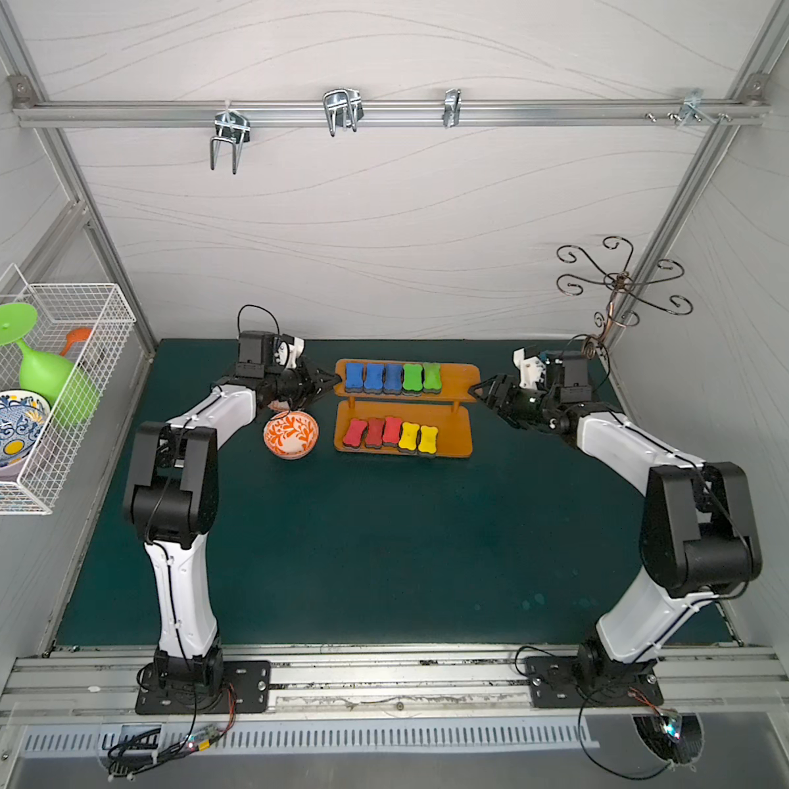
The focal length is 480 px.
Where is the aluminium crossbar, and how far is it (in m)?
(680, 114), 0.793 m
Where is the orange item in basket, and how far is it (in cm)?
(75, 335), 78.8 cm
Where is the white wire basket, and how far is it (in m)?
(18, 406), 0.640 m
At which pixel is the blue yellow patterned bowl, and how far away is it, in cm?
(0, 430), 64.1 cm
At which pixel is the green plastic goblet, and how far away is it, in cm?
(7, 324), 59.2 cm
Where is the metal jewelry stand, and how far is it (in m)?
(622, 290), 0.894 m
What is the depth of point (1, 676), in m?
0.762
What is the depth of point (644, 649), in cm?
61.8
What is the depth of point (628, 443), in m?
0.596
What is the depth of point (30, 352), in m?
0.621
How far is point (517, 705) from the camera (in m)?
0.747
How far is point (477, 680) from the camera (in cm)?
76.8
